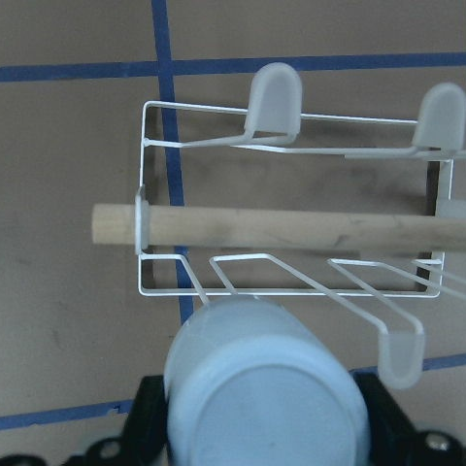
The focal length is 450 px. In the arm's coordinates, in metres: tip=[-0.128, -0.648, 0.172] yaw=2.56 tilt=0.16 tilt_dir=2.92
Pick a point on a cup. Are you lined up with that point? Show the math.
Cup: at (265, 388)
Going straight down, the gripper lands at: (257, 395)
Gap right in the picture ≈ -0.005 m
Gap up in the picture ≈ 0.017 m
Picture right, in the arm's axes = (cos(yaw), sin(yaw)) = (cos(2.56), sin(2.56)) = (-0.836, 0.549)
Picture up, in the arm's axes = (-sin(yaw), cos(yaw)) = (-0.549, -0.836)
Move = gap right × picture right + gap up × picture up = -0.005 × (-0.836, 0.549) + 0.017 × (-0.549, -0.836) = (-0.005, -0.017) m
New position = tip + move = (-0.128, -0.648) + (-0.005, -0.017) = (-0.133, -0.665) m
Distance to move = √((-0.005)² + (-0.017)²) = 0.018 m
Lined up (within 0.02 m)? 0.018 < 0.02, so yes
